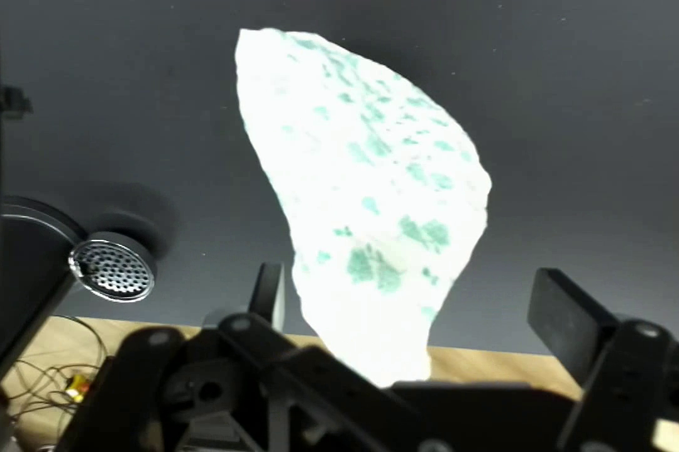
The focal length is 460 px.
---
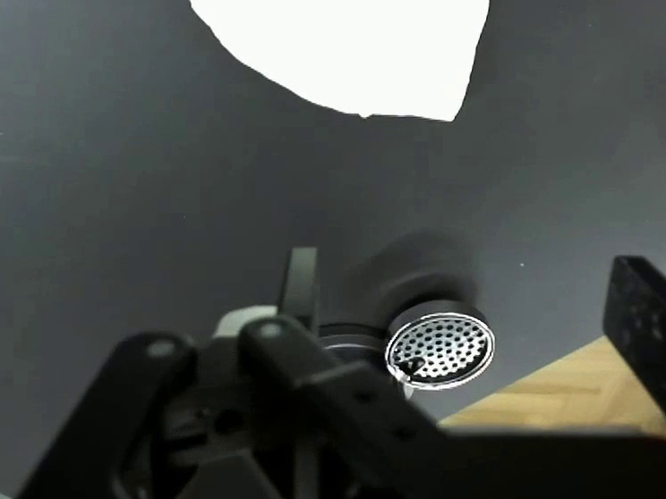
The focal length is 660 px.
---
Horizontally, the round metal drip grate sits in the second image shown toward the right.
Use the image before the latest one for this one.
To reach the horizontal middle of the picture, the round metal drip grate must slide right.
